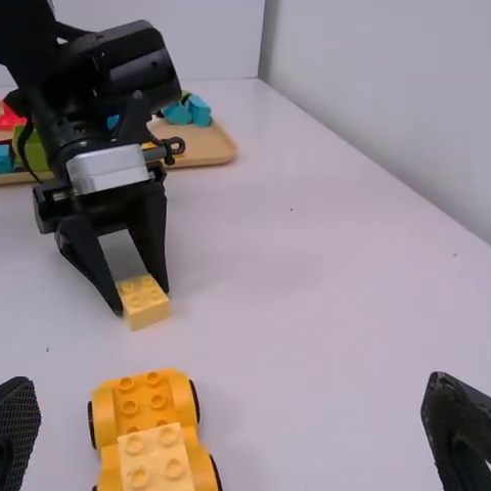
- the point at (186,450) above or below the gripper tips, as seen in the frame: Below
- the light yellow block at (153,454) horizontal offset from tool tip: 4 cm left
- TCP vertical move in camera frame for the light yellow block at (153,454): Down
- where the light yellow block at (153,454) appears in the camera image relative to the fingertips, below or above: Below
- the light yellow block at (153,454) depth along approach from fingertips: 6 cm
